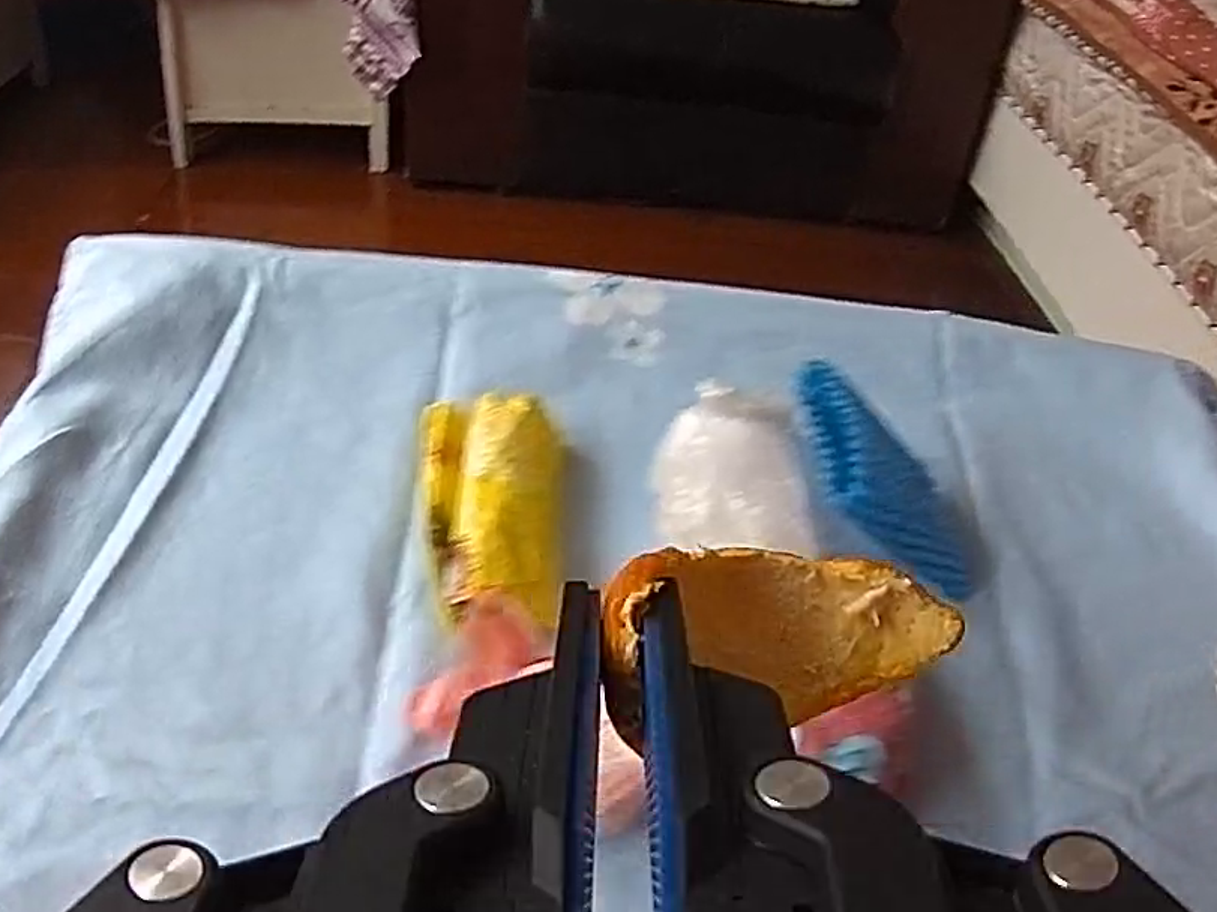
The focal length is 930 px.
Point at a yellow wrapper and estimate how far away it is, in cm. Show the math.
Pixel: (491, 459)
Opposite edges: (423, 513), (558, 513)
Size in pixels = 558 - 423 = 135 px
True size ≈ 4.4 cm
Depth = focal length * true size / size in pixels = 930 * 4.4 / 135 = 30.3 cm
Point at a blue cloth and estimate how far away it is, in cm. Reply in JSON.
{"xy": [174, 615], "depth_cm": 25.8}
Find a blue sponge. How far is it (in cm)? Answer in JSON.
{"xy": [866, 473], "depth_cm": 25.4}
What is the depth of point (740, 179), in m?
1.439
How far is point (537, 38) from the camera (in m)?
1.262
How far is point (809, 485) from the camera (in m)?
0.259
